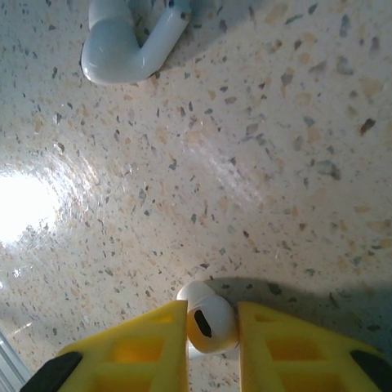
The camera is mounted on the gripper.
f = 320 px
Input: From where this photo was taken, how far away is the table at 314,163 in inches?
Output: ~2.8 inches
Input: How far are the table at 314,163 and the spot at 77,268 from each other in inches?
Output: ~4.5 inches
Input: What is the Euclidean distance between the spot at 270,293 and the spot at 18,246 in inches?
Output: ~5.5 inches
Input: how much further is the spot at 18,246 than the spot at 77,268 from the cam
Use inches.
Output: ~1.1 inches
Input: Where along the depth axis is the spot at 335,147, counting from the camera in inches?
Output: ~2.7 inches
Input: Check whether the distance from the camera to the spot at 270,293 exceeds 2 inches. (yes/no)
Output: yes
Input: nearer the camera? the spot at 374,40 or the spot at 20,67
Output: the spot at 374,40
